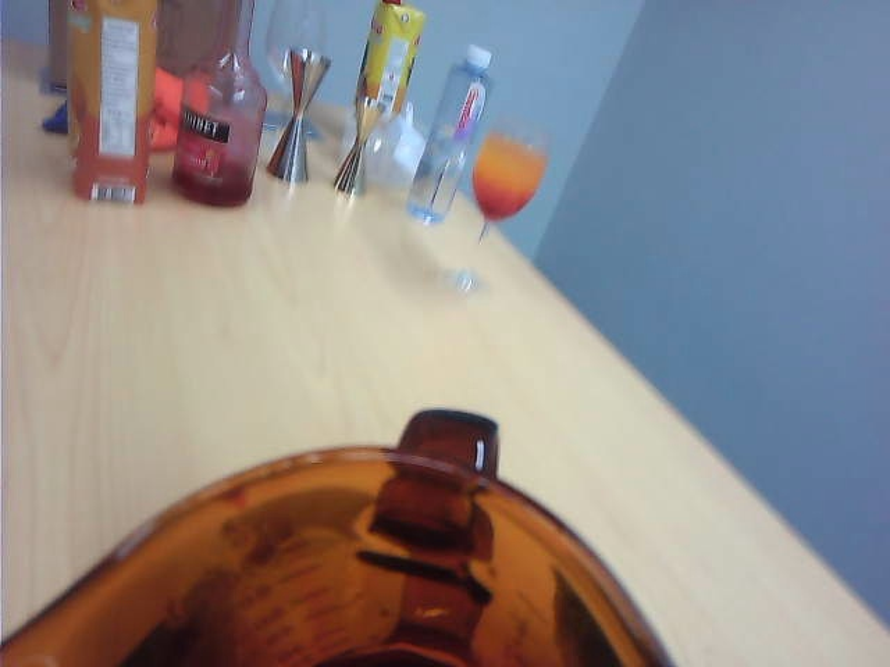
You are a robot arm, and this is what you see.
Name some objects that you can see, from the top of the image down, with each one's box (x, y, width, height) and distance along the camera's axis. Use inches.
- empty wine glass: [264, 0, 61, 138], 33.8 in
- yellow juice carton: [357, 0, 69, 117], 39.6 in
- yellow juice carton: [68, 0, 89, 203], 22.8 in
- clear glass container: [172, 0, 95, 206], 27.0 in
- clear plastic water bottle: [407, 44, 84, 180], 35.7 in
- metal jigger: [267, 49, 64, 134], 34.4 in
- orange cloth: [150, 68, 34, 83], 30.4 in
- metal jigger: [334, 97, 48, 99], 35.9 in
- wine glass with orange drink: [453, 120, 95, 172], 27.2 in

